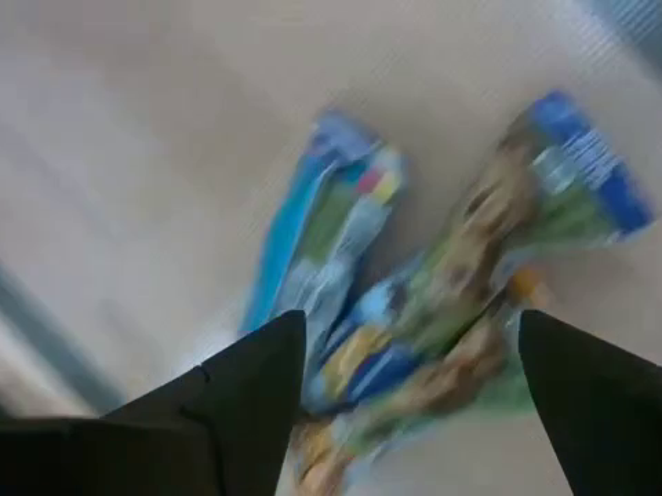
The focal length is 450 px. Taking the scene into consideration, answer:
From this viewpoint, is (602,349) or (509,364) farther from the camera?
(509,364)

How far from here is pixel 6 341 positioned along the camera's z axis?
0.851ft

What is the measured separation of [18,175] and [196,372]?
7.96 inches

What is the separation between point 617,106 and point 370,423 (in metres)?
0.12

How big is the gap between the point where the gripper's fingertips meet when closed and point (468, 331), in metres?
0.04

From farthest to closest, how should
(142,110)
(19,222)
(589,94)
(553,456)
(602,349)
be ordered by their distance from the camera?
1. (19,222)
2. (142,110)
3. (553,456)
4. (589,94)
5. (602,349)

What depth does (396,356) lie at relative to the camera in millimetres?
145

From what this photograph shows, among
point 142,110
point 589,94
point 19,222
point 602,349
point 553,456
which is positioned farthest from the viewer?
point 19,222

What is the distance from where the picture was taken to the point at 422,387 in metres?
0.14

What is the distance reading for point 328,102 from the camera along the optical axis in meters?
0.15

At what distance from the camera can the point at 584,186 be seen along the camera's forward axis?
0.365 feet

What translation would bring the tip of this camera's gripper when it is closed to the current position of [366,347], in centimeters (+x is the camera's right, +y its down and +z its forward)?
(-0.8, 1.4, 4.2)

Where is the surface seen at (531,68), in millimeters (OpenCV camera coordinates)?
(60, -54, 128)

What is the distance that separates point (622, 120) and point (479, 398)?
0.09 metres

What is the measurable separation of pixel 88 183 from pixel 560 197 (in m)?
0.19

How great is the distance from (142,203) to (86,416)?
129 mm

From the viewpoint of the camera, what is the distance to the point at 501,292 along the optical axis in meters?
0.13

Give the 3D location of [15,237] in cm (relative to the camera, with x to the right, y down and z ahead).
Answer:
(-15.6, -0.5, 23.5)

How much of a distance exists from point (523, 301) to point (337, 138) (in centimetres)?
7.6

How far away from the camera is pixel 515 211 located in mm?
121

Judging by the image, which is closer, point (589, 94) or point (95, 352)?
point (589, 94)

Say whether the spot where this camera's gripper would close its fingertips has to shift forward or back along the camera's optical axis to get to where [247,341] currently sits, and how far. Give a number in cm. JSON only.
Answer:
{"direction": "back", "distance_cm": 2.1}

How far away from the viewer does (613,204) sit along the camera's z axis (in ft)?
0.36

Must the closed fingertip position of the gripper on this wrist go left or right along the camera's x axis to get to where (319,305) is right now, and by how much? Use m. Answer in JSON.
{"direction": "left", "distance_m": 0.024}

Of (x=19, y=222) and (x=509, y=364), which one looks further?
(x=19, y=222)

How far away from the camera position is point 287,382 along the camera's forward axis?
90mm

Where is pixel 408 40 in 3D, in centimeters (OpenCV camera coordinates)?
(2.5, -6.6, 14.0)
